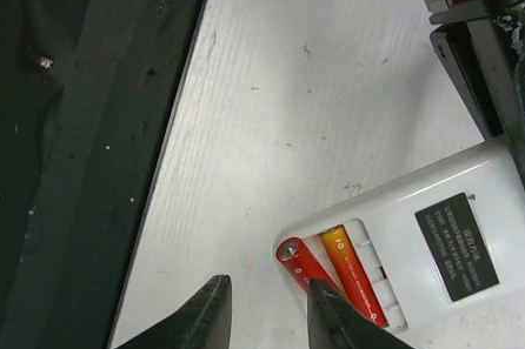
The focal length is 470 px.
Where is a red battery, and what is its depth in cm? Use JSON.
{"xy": [298, 260], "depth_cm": 15.7}
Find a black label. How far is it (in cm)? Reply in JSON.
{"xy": [447, 222], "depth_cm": 15.1}
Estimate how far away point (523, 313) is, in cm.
29.7
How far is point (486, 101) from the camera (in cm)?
15.2
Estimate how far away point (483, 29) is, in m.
0.118
